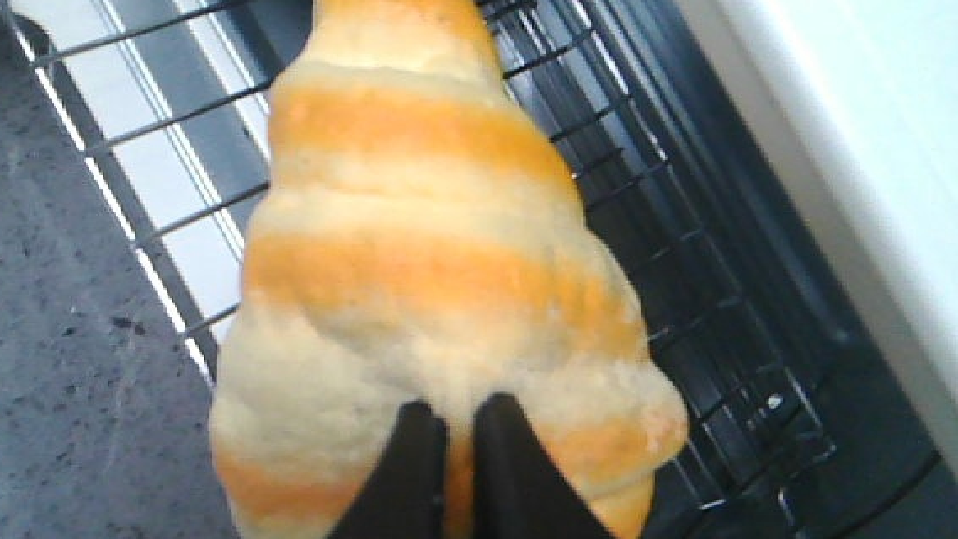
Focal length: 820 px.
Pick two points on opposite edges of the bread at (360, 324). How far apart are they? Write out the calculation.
True size: about 6.6 cm
Opposite edges: (215, 403), (581, 206)
Size in the image = sqrt((581 - 215)^2 + (403 - 206)^2) = 416 px
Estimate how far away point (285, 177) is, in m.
0.13
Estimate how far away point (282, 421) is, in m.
0.12
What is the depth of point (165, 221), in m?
0.22
